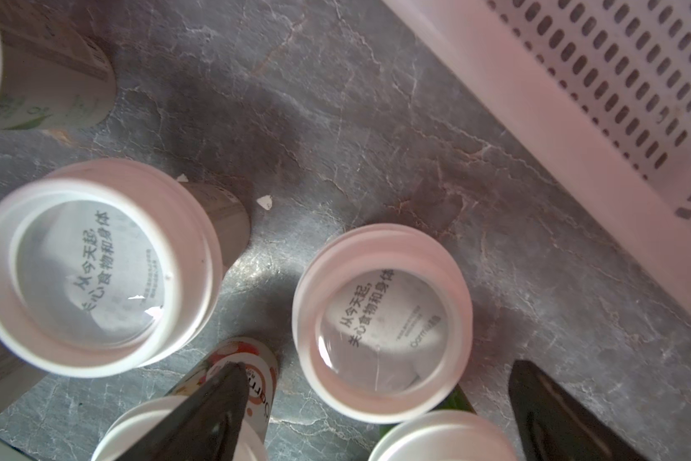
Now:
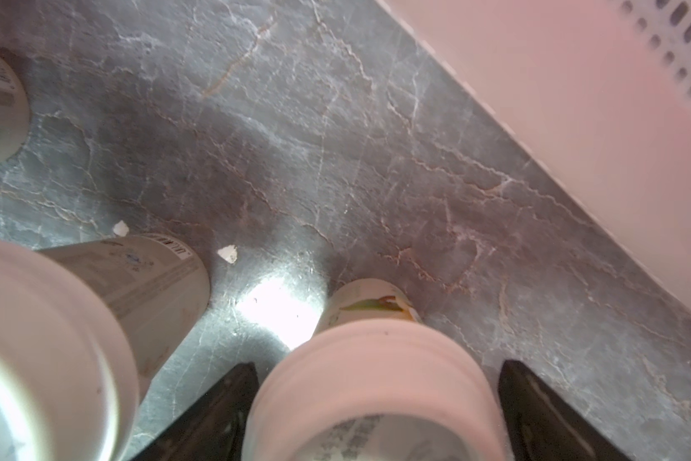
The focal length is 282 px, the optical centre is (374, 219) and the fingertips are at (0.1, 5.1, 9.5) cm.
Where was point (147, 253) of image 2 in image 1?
[211, 192]
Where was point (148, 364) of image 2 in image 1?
[223, 261]
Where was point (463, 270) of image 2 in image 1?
[451, 219]
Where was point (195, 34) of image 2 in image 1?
[244, 27]
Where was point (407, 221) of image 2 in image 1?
[407, 178]
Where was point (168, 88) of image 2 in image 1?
[222, 69]
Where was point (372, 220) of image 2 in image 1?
[379, 177]
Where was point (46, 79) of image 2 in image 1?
[129, 61]
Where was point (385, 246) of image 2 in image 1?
[389, 198]
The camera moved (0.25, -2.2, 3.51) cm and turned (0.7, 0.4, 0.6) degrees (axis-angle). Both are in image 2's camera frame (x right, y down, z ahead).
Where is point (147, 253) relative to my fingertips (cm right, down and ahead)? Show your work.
Match in image 1: (211, 192)
Lens distortion: small
Corrected for the turn = (211, 192) rotated by (-0.7, -0.4, -0.6) degrees = (208, 197)
Disparity in x = 208 − 147 = 61 px
Pixels from centre = 208 − 374 = -166 px
Depth = (focal length × move right − pixels from centre × move ahead) / disparity = (282 × 0.25 − (-166) × 3.51) / 61 = (70.5 − (-582.66)) / 61 = 653.16 / 61 = 10.7 cm
Right of the camera = (x − centre x) × depth / focal length = (147 − 374) × 10.7 / 282 = -8.6 cm
Down from the camera = (y − centre y) × depth / focal length = (253 − 219) × 10.7 / 282 = 1.3 cm
Offset = (right, down, depth) − fingertips = (-8.6, 1.3, 10.7) − (0.1, 5.1, 9.5) = (-8.7, -3.8, 1.2) cm
If I closed now, would that point be between the fingertips? no
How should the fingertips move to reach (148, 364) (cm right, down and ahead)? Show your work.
Match in image 1: (223, 261)
Lens distortion: small
Corrected for the turn = (223, 261) rotated by (-0.7, -0.4, -0.6) degrees = (221, 266)
Disparity in y = 266 − 364 = -98 px
Pixels from centre = 266 − 219 = 47 px
Depth = (focal length × move down − pixels from centre × move ahead) / disparity = (282 × (-2.2) − 47 × 3.51) / (-98) = (-620.4 − 164.97) / (-98) = -785.37 / (-98) = 8.0 cm
Right of the camera ≈ -6.5 cm
Down from the camera ≈ 3.8 cm
Offset = (right, down, depth) − fingertips = (-6.5, 3.8, 8.0) − (0.1, 5.1, 9.5) = (-6.6, -1.3, -1.5) cm
If I closed now, would that point be between the fingertips? no
